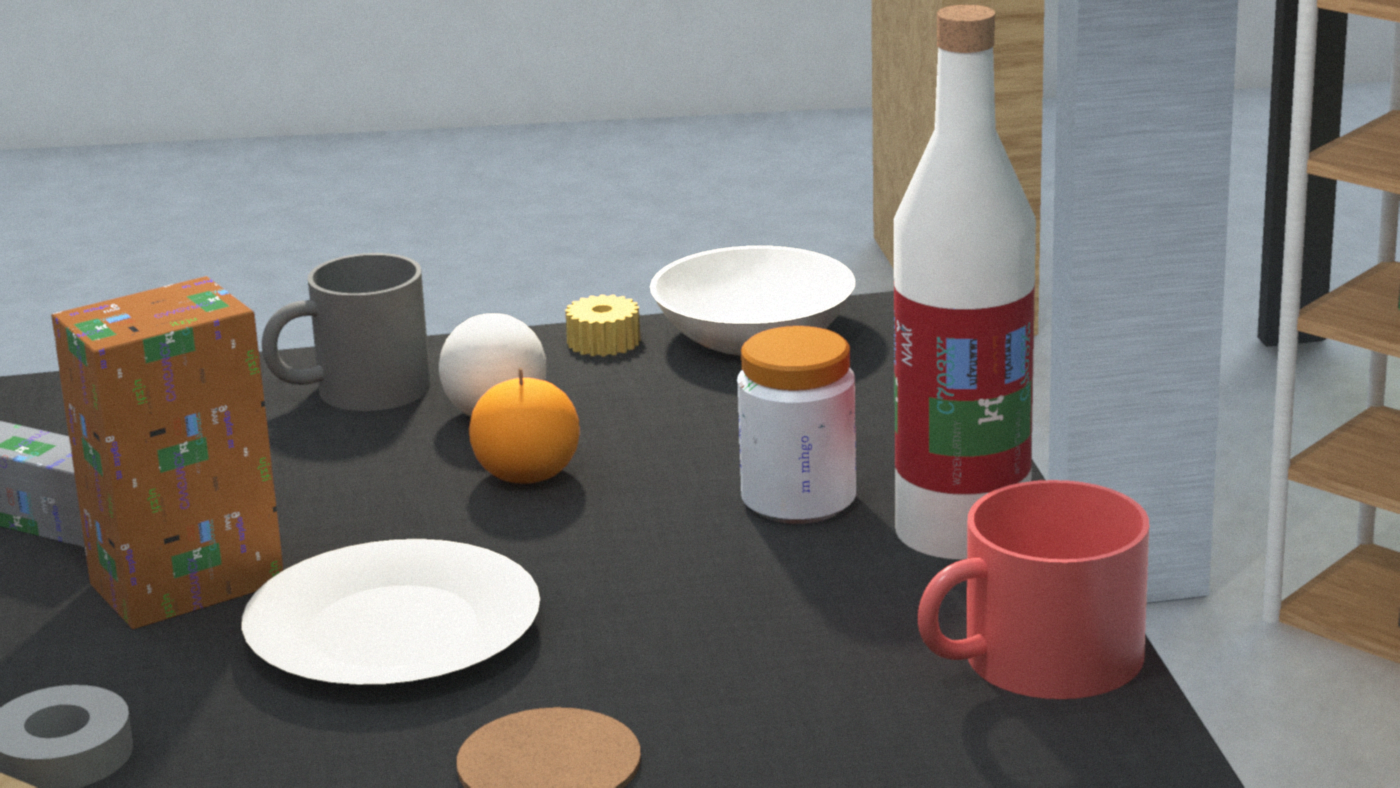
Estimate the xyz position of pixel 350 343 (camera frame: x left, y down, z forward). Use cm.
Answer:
(21.8, -3.2, 167.3)

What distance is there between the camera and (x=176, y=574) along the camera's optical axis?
1444mm

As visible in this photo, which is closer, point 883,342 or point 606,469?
point 606,469

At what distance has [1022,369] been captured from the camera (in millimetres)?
1450

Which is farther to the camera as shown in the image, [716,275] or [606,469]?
[716,275]

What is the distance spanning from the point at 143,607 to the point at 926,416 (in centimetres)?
43.5

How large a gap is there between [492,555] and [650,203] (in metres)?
3.00

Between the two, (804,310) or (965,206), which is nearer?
(965,206)

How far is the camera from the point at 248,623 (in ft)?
4.64

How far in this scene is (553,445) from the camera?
1.56 metres

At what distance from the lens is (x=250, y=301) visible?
4117 millimetres

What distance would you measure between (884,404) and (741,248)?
200 mm

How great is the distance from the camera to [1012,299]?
1.43 metres

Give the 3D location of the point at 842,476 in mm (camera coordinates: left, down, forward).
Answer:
(-81, 47, 1521)

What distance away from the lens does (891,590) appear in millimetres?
1452

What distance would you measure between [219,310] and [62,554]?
20.4 cm

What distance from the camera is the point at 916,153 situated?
12.793ft
